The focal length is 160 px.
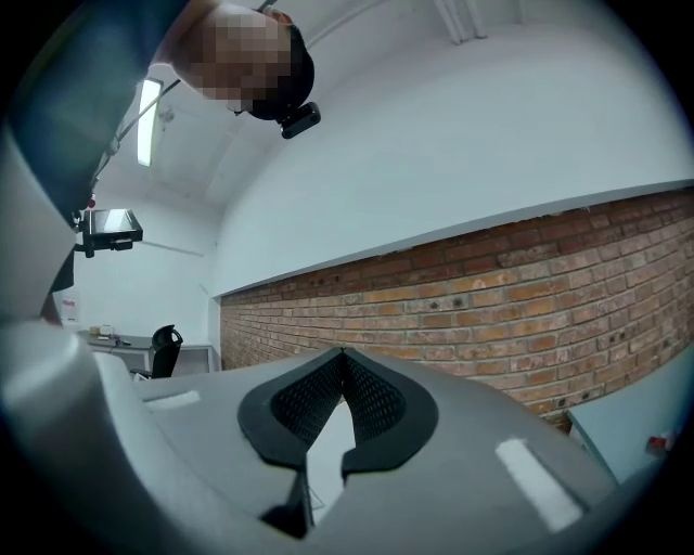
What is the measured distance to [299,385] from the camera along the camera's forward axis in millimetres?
69

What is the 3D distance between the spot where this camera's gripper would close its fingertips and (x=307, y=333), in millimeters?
855

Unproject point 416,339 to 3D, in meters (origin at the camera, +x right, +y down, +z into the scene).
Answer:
(0.254, 0.241, 0.542)

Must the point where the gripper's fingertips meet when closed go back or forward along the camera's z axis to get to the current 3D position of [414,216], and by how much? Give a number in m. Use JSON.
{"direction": "forward", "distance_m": 0.371}

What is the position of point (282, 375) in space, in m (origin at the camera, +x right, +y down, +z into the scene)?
(-0.032, 0.051, 0.071)

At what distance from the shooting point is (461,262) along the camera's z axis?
49.0cm

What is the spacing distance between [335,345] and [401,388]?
2.482 ft

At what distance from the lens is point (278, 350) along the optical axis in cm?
103.8

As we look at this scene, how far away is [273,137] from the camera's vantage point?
1.404 m

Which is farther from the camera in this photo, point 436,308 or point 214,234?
point 214,234

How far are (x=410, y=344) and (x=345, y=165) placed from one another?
0.835 metres

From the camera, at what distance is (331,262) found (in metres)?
0.704

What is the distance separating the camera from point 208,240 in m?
2.156

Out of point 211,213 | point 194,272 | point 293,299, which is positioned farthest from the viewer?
point 211,213

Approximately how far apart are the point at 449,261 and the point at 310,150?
1.080 m

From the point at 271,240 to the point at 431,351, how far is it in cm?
106.4

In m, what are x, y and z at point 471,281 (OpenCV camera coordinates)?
(0.411, 0.026, 0.464)

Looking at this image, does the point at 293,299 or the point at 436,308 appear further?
the point at 293,299

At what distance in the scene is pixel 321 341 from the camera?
810 mm

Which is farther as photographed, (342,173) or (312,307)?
(312,307)

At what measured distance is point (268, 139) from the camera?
4.647ft

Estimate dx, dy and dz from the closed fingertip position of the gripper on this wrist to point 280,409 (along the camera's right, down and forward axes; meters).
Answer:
(-0.022, 0.007, -0.050)

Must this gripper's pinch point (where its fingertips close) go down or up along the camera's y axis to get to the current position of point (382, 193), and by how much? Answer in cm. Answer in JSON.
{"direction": "up", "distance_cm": 34.9}

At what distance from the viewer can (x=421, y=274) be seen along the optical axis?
571 millimetres

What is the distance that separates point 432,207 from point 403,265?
24.3cm

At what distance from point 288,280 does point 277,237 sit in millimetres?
289

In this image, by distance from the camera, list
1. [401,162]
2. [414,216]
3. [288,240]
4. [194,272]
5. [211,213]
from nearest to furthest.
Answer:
[414,216] → [401,162] → [288,240] → [194,272] → [211,213]
